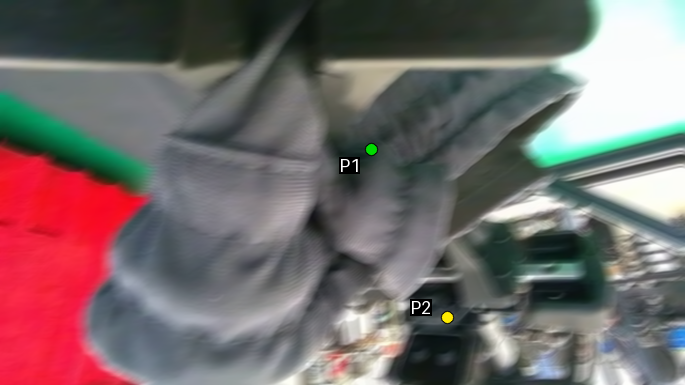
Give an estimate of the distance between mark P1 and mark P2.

17.2 centimetres

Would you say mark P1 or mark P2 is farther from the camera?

mark P2

